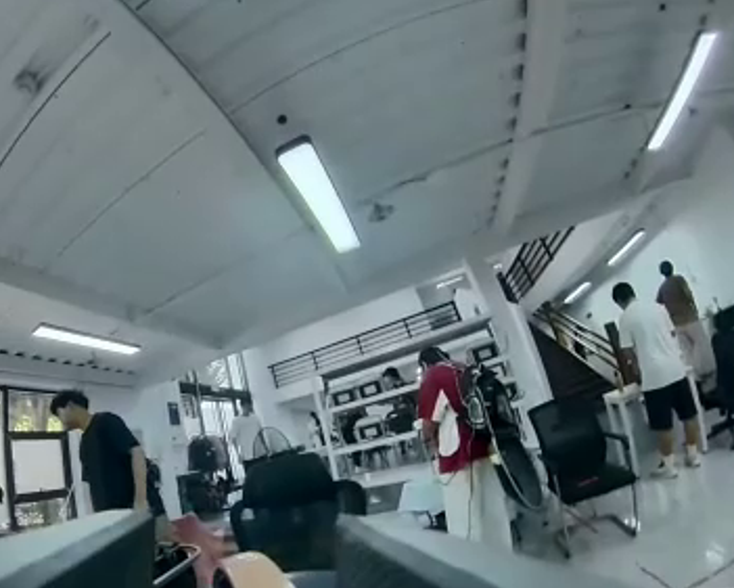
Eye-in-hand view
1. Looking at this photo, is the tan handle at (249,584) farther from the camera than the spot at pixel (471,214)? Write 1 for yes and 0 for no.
0
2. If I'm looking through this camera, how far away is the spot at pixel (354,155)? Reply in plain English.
The camera is 7.3 feet from the spot at pixel (354,155).
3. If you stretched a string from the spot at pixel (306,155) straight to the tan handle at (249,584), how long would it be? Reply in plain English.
Around 5.7 feet, point to point.
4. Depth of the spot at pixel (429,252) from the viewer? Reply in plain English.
That's 12.8 feet.
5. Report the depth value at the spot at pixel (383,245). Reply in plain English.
It's 11.3 feet away.
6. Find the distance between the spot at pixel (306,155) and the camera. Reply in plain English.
Around 5.3 feet.
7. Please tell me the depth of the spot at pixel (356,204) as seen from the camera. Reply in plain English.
8.8 feet from the camera.
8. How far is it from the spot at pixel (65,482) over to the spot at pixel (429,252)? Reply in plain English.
I get 18.4 feet.
